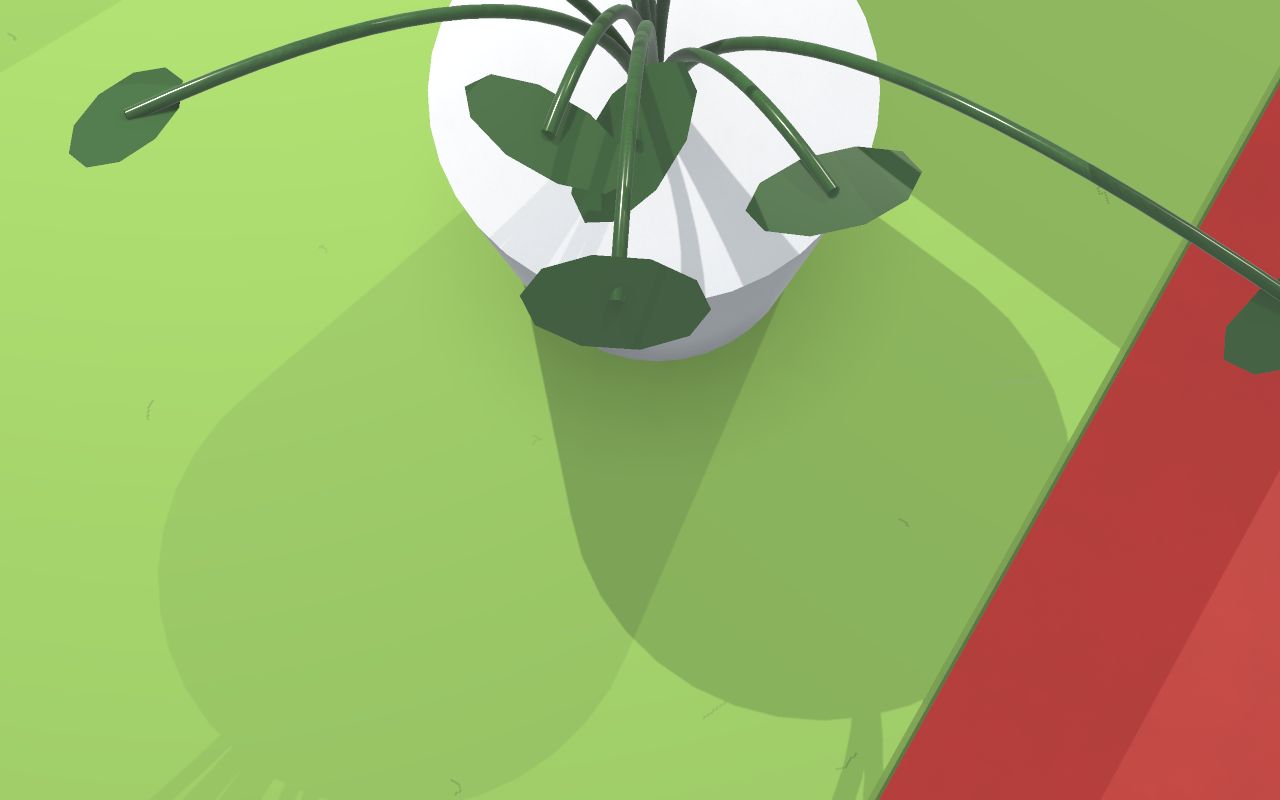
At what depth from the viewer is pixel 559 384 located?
1.213 m

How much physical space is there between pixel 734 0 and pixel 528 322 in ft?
0.507

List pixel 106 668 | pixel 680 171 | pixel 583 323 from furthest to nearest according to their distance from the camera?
pixel 106 668
pixel 680 171
pixel 583 323

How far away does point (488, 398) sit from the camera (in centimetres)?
121.2

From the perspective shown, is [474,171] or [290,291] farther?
[290,291]

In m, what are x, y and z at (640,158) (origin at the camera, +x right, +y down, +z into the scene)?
(0.000, -0.063, 0.956)

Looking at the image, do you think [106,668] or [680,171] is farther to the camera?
[106,668]

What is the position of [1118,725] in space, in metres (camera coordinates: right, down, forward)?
(0.278, 0.189, 2.121)

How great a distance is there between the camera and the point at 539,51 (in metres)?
1.114

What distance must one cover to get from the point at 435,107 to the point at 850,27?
12.9 cm

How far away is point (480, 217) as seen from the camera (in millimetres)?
1099

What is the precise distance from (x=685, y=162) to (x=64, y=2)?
0.268 metres

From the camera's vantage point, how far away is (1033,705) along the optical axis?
2.125 meters

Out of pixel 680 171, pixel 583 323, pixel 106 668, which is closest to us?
pixel 583 323

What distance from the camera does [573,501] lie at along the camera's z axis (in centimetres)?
120.1

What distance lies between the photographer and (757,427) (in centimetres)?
120.8

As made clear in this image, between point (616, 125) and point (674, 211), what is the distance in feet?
0.474

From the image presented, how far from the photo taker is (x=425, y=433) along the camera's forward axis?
1.209 metres

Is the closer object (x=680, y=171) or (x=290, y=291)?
(x=680, y=171)

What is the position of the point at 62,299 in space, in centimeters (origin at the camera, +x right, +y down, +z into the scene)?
(-19.3, -3.4, 122.4)

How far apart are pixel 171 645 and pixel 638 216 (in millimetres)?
223

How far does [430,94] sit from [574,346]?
0.136 metres

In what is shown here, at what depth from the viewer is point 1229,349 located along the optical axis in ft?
3.000
